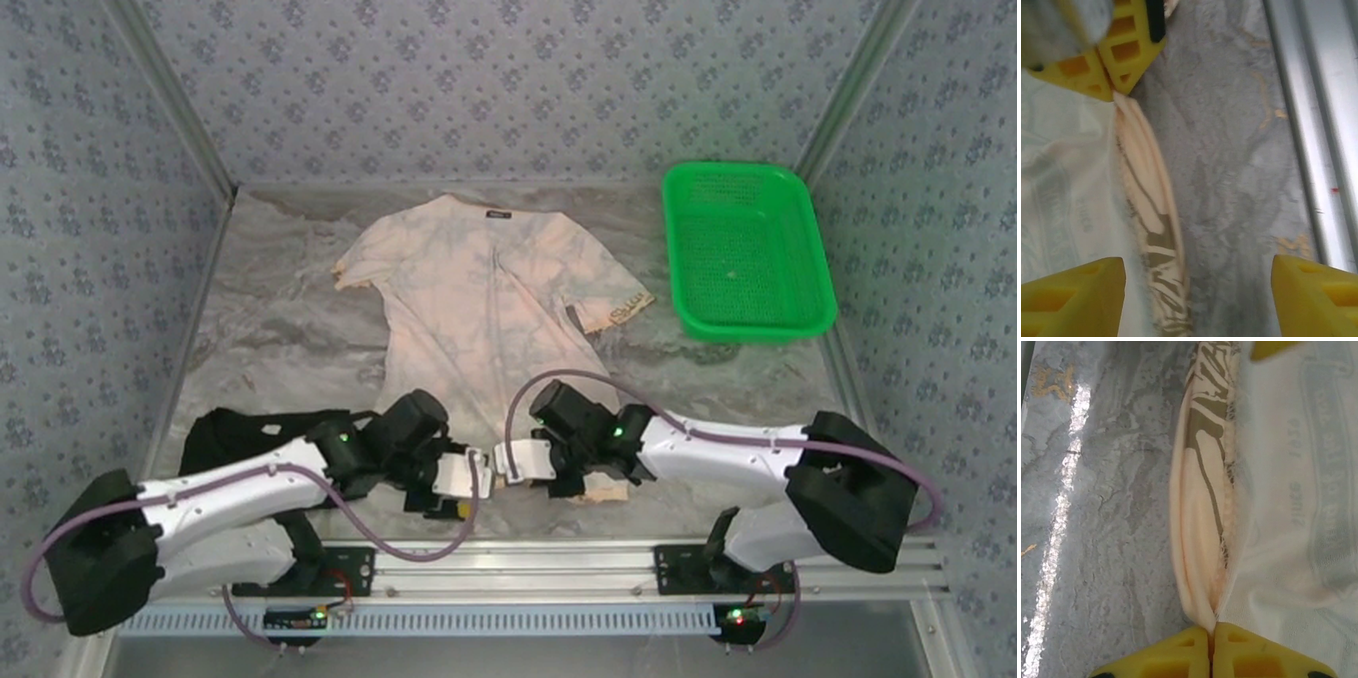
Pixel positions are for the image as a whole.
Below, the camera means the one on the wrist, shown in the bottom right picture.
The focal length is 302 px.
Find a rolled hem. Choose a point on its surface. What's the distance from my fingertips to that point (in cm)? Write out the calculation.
Where the fingertips would meet: pixel (1211, 640), depth: about 9.3 cm
Rolled hem: pixel (1200, 534), depth: about 9.9 cm
Ahead = object depth - fingertip depth = 9.9 - 9.3 = 0.6 cm
Right of the fingertips: about -0.4 cm
Down from the fingertips: about -3.3 cm
Distance = sqrt(ahead^2 + right^2 + down^2) = sqrt(0.6^2 + (-0.4)^2 + (-3.3)^2) = 3.4 cm
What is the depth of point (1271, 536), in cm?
13.2
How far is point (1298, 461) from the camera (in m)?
0.14
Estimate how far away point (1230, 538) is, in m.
0.10
